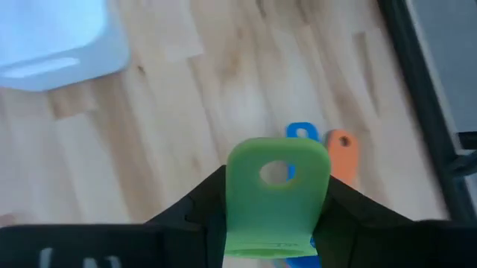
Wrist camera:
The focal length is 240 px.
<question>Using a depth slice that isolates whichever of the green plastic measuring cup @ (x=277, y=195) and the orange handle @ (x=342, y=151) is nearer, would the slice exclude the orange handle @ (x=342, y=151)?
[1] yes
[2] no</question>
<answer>1</answer>
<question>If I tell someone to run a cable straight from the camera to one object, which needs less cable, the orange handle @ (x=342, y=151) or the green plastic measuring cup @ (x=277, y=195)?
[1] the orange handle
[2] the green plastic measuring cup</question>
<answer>2</answer>
